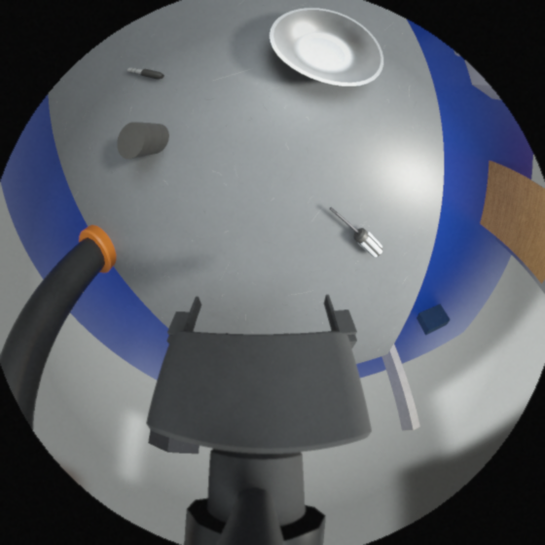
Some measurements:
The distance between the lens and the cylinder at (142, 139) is 0.095 m.
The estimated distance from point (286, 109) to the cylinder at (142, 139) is 0.137 m.
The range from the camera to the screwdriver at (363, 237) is 0.192 m.
